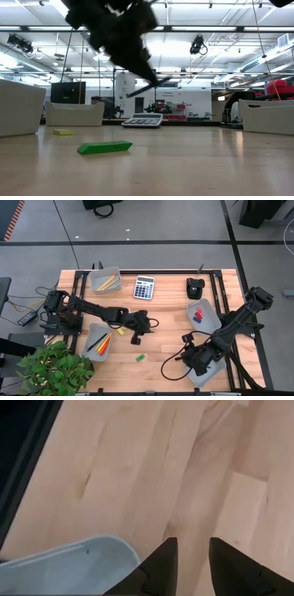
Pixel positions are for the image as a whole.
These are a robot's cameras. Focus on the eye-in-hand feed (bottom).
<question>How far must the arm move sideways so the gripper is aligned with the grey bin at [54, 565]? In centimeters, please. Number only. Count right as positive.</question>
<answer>-13.1</answer>
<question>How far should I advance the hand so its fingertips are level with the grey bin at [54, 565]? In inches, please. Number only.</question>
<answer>3.9</answer>
